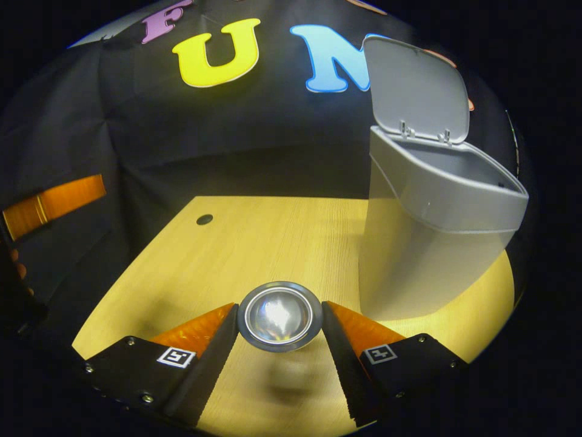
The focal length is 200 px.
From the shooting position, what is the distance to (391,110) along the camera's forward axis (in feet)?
0.653

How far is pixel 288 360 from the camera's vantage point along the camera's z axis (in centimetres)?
20.7

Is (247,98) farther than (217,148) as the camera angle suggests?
No

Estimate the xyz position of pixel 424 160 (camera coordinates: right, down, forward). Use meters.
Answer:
(0.191, -0.094, 0.214)

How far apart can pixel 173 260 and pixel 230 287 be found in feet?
0.577

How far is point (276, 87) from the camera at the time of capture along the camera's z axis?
0.386 meters

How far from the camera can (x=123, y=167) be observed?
534mm

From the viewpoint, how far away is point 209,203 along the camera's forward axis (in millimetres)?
573

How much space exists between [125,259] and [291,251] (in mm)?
951

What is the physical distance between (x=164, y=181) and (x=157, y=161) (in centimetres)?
9.1

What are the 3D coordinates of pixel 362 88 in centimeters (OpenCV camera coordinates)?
(18.6, -37.0, 35.6)

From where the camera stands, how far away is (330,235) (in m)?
0.415

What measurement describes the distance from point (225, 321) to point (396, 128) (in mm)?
310

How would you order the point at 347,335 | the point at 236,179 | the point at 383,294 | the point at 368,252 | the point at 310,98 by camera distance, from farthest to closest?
the point at 236,179 → the point at 310,98 → the point at 368,252 → the point at 383,294 → the point at 347,335

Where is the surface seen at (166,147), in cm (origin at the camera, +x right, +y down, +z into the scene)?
(-40.5, -26.9, 49.8)

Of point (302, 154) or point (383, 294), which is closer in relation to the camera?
point (383, 294)

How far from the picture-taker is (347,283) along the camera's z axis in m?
0.314

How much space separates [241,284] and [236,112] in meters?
0.481

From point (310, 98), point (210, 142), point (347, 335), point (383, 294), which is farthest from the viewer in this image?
point (210, 142)

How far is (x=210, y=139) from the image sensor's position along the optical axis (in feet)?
1.592

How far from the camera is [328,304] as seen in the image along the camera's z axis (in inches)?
5.30

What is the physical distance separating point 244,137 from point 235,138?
26 millimetres

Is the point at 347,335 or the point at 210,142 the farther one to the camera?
the point at 210,142
